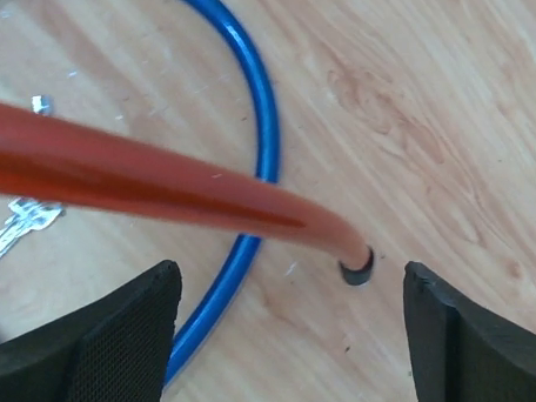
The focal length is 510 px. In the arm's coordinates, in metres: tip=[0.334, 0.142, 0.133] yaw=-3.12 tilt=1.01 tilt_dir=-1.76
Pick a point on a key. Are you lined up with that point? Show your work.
Key: pixel (35, 214)
Spot straight below the gripper: (234, 269)
Offset right in the picture ≈ -0.091 m
Offset up in the picture ≈ 0.026 m
Picture right, in the arm's axes = (cos(yaw), sin(yaw)) = (cos(-3.12), sin(-3.12)) = (-1.000, -0.022)
Picture up, in the arm's axes = (-sin(yaw), cos(yaw)) = (0.022, -1.000)
Move = offset right × picture right + offset up × picture up = -0.091 × (-1.000, -0.022) + 0.026 × (0.022, -1.000) = (0.092, -0.024) m
Target = tip + move = (0.334, 0.142) + (0.092, -0.024) = (0.426, 0.118) m
Length of the move = √(0.092² + (-0.024)²) = 0.095 m
Lined up (within 0.02 m)? 0.095 ≥ 0.02, so no
